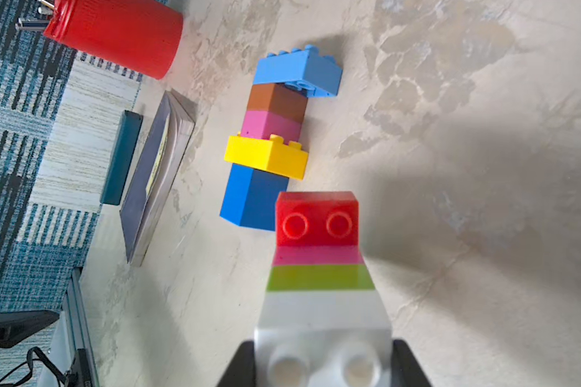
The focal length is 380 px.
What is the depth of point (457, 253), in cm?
17.2
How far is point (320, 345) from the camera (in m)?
0.086
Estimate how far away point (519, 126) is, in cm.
16.4
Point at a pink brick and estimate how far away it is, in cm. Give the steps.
Position in the image: (263, 125)
Endpoints: (243, 122), (300, 129)
Size in the image = sqrt((300 - 243)^2 + (129 - 122)^2) = 57 px
Actual size ≈ 4.2 cm
Distance from the camera = focal length * actual size / size in the image = 380 * 4.2 / 57 = 28.0 cm
